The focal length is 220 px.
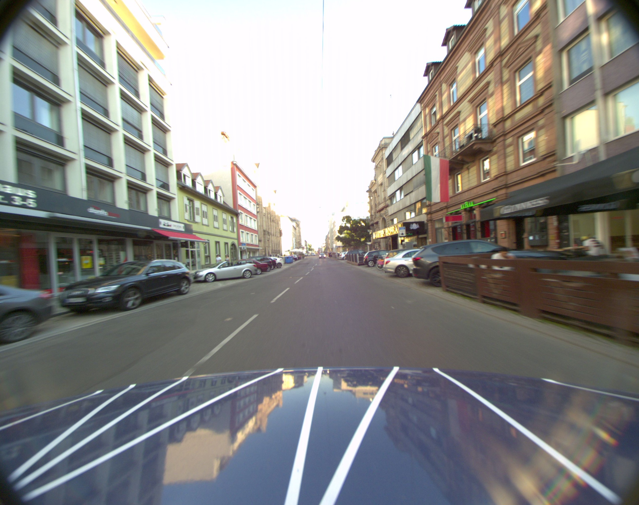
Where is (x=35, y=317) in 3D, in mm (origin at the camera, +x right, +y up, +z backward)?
(-6608, -1445, -5205)

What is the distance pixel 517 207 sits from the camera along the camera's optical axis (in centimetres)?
453

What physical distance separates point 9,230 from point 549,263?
62.3ft

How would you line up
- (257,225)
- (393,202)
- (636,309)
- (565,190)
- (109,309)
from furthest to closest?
(257,225)
(393,202)
(109,309)
(565,190)
(636,309)

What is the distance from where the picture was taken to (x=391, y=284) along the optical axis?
1109 centimetres

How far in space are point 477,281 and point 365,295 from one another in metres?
3.71

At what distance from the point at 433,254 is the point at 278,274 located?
47.4 feet

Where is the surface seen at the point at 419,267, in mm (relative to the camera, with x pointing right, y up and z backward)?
(3750, -455, -8473)

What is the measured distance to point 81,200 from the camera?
11.3 metres

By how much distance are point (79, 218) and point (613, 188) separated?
16437mm

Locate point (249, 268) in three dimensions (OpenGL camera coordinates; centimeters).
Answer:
(-522, -100, -1647)

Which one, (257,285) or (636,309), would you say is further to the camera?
(257,285)

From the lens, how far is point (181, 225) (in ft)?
58.2

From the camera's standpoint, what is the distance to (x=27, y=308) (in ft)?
16.7

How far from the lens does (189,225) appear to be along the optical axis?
18955 millimetres

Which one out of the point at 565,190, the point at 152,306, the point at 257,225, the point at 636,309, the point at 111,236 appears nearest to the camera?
the point at 636,309

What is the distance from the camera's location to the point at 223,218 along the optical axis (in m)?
28.8

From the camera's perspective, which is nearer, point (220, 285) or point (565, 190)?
point (565, 190)

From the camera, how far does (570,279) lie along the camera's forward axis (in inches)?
142

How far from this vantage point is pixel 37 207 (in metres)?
8.59

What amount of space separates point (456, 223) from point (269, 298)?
1724 centimetres

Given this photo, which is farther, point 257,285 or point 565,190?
point 257,285

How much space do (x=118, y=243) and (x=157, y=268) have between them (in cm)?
1022
